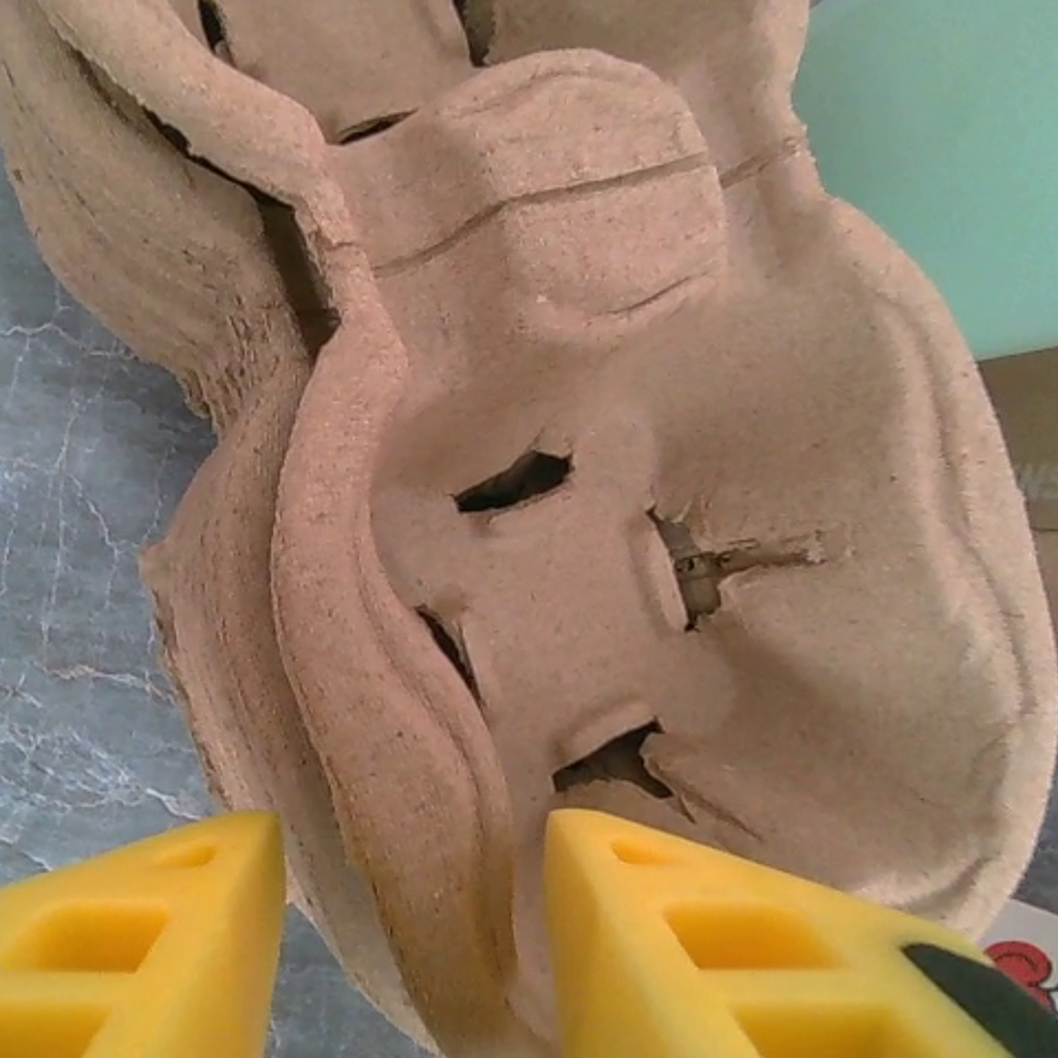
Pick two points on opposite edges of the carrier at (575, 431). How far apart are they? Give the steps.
True size ~ 13.8 cm
Endpoints: (144, 574), (946, 309)
Apparent size = sqrt((946 - 144)**2 + (574 - 309)**2) = 845 px
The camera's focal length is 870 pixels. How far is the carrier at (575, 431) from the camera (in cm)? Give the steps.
Depth = focal length * true size / apparent size = 870 * 13.8 / 845 = 14.2 cm
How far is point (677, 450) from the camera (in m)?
0.136
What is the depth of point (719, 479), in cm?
13.5
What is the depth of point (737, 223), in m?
0.112
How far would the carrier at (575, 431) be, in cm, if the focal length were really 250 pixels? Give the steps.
Depth = focal length * true size / apparent size = 250 * 13.8 / 845 = 4.1 cm
